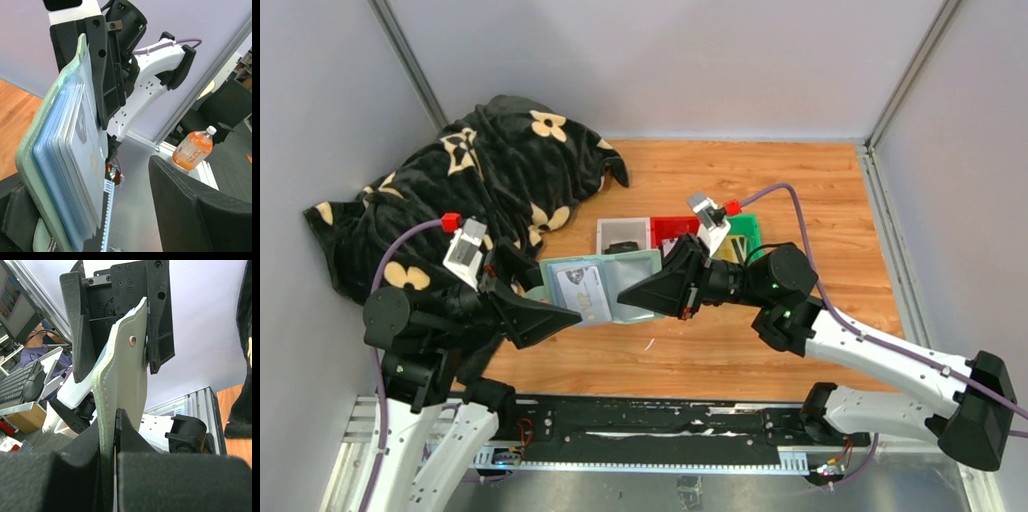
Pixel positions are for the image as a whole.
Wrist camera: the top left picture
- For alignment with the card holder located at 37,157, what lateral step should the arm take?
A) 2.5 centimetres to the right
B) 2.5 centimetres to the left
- B)
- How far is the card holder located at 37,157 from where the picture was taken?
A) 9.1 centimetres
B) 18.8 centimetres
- A)
